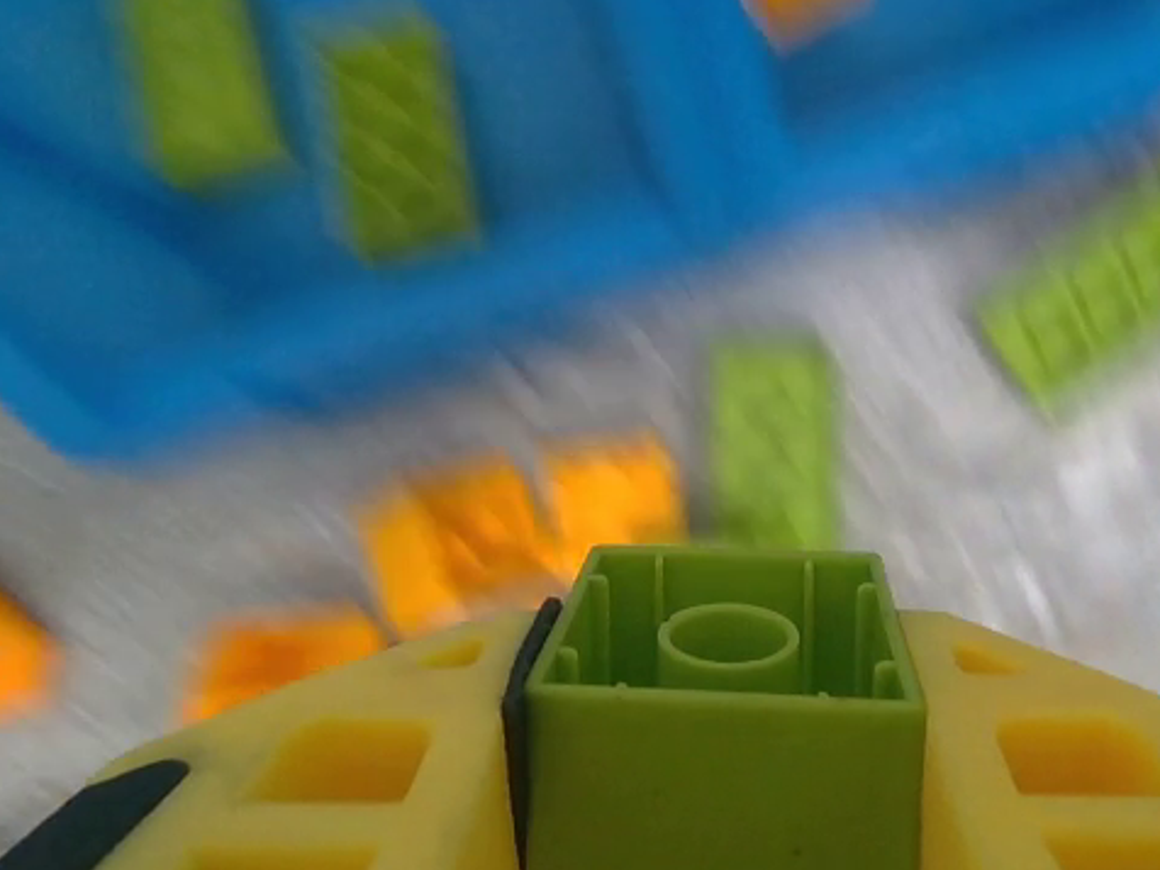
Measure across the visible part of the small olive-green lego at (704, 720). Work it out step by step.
Physical size ≈ 3.0 cm
Opposite edges: (522, 720), (927, 720)
Apparent size = 927 - 522 = 405 px
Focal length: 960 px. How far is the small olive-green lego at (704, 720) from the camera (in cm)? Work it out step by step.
Distance = focal length · physical size / apparent size = 960 · 3.0 / 405 = 7.1 cm
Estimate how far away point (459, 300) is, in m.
0.206
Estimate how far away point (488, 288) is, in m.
0.206
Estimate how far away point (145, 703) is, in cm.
24.3
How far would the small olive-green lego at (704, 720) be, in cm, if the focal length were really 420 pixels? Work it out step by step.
Distance = focal length · physical size / apparent size = 420 · 3.0 / 405 = 3.1 cm
